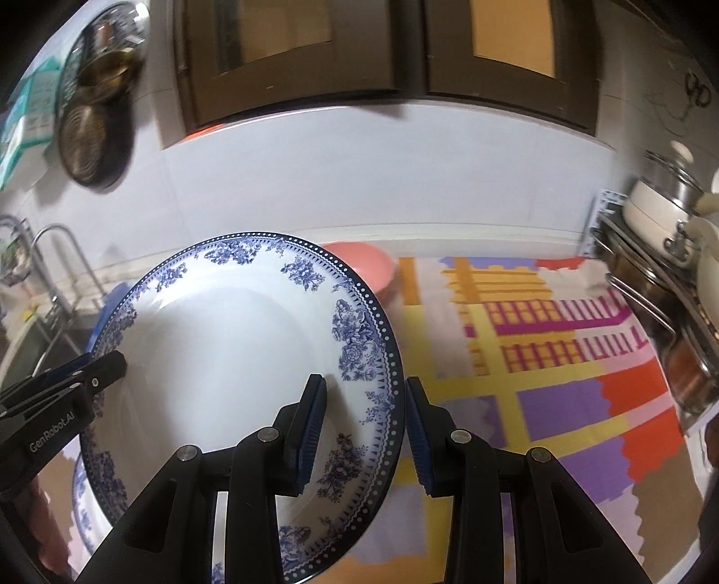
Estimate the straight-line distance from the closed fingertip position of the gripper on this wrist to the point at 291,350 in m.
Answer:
0.040

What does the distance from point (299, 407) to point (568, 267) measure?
20.09 inches

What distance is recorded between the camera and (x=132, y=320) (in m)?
0.147

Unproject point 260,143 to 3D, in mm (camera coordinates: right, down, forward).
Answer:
(-141, -228, 312)

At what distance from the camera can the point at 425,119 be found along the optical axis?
0.968ft

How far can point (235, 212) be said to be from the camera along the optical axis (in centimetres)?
38.4

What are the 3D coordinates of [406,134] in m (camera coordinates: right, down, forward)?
(0.056, -0.232, 0.312)

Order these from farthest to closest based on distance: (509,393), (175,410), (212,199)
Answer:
1. (212,199)
2. (509,393)
3. (175,410)

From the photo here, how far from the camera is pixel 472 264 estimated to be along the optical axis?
1.333ft

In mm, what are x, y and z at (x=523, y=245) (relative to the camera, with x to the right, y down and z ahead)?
(271, -109, 405)

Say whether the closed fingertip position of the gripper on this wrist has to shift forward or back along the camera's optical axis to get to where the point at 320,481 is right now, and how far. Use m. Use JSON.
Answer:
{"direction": "back", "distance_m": 0.034}

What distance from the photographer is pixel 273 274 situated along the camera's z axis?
15.7 cm

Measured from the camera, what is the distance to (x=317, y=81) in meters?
0.250

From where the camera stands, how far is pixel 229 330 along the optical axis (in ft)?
0.462

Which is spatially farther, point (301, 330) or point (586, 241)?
point (586, 241)

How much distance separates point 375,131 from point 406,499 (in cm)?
41.0

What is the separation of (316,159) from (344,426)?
0.346m

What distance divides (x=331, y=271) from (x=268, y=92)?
0.318 meters

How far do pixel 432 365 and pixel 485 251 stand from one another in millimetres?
234

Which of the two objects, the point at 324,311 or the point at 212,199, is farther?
the point at 212,199

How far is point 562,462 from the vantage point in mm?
188

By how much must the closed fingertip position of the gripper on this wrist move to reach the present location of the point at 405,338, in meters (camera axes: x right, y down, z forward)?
(0.048, -0.002, 0.192)

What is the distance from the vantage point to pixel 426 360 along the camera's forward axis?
29.7 cm

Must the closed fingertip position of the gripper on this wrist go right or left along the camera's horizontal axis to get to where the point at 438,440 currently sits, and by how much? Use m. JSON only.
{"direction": "right", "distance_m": 0.021}

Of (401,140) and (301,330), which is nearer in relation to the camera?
(301,330)

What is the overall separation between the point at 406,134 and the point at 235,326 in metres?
0.321

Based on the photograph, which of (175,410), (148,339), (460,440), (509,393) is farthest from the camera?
(509,393)
